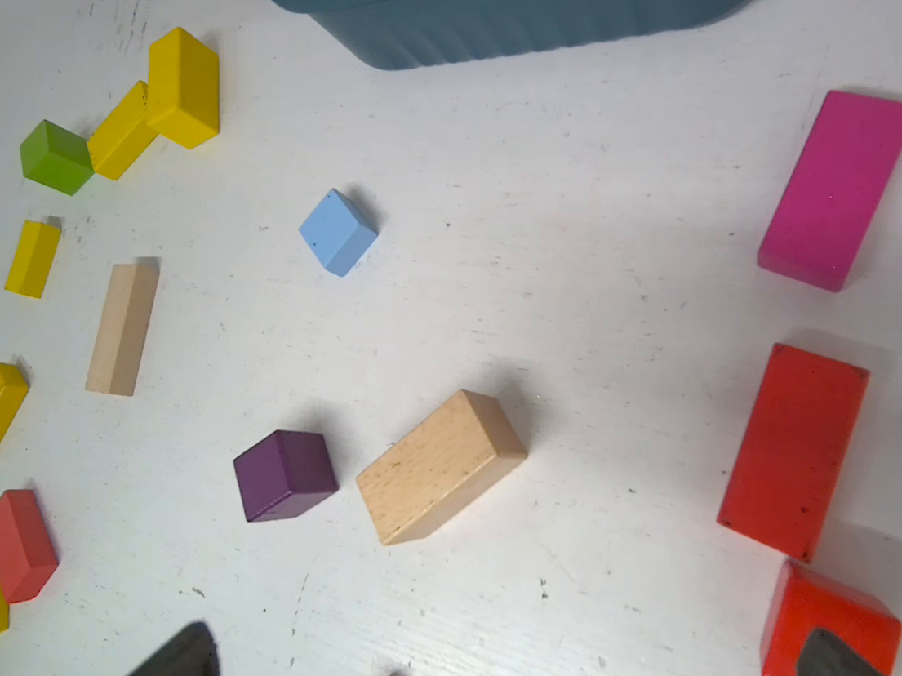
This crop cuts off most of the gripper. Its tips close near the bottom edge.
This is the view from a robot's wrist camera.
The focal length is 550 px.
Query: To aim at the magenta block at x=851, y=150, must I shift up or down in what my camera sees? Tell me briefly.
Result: The gripper should go up.
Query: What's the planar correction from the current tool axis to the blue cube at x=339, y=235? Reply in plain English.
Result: 3.4 inches left and 0.5 inches up in the gripper's own frame.
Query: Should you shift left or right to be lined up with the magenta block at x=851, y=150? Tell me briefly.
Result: Right, as far as I can tell.
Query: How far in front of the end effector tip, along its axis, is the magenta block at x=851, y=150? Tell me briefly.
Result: 5.2 inches forward.
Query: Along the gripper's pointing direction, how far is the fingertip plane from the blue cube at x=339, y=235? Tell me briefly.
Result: Looks like 7.9 inches.
